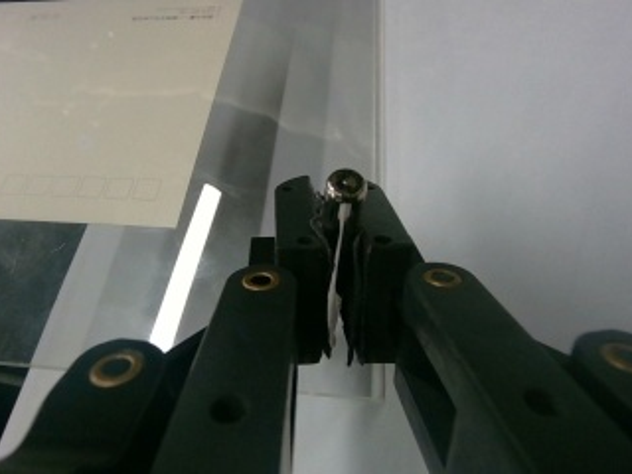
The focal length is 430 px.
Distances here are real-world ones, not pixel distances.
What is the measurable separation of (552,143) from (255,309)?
8.7 cm

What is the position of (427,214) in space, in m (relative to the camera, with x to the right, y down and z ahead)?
(0.033, -0.007, 0.129)

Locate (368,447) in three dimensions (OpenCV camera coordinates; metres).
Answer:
(0.013, 0.053, 0.108)

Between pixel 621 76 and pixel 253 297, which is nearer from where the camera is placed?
pixel 253 297

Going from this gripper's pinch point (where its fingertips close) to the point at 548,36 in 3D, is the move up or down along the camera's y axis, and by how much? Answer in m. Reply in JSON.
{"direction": "up", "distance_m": 0.053}

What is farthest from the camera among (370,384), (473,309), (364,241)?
(370,384)

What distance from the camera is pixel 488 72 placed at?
0.445 feet

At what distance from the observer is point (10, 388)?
1438 millimetres

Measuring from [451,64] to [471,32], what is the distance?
1.3 cm

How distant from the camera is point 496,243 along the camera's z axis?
4.28 inches

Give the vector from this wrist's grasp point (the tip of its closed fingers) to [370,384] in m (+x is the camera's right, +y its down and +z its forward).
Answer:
(0.014, 0.045, 0.009)

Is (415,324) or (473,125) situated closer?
(415,324)

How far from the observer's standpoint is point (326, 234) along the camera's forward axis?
98 mm

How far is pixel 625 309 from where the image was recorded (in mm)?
84

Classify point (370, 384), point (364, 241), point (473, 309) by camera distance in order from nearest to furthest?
1. point (473, 309)
2. point (364, 241)
3. point (370, 384)

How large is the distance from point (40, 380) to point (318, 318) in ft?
1.156

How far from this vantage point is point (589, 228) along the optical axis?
9.5 cm

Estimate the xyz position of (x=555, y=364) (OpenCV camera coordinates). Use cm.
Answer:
(3.2, 1.7, 5.8)

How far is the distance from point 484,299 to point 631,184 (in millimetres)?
49

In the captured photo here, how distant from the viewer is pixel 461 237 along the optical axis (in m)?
0.117

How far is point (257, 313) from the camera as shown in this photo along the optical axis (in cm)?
7.0

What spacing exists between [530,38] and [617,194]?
6.2 cm

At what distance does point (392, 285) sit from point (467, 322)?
0.073ft

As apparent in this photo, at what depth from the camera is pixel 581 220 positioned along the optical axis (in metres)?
0.097

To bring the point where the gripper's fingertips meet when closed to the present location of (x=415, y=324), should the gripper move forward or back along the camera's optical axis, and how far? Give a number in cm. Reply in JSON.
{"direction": "back", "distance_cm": 3.3}

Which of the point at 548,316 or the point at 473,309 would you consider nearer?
the point at 473,309

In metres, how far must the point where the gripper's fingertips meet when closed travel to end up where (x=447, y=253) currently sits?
0.038
